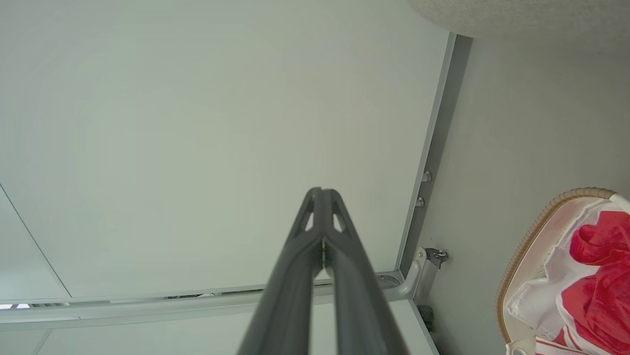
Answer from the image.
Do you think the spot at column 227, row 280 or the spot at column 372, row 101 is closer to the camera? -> spot at column 372, row 101
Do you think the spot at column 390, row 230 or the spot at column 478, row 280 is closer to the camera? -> spot at column 478, row 280
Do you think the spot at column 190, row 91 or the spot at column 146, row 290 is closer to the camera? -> spot at column 190, row 91
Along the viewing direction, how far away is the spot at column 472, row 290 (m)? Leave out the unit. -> 0.733
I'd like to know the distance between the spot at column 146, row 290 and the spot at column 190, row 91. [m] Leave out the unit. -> 0.761
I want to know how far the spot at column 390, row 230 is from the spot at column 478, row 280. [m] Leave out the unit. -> 0.322
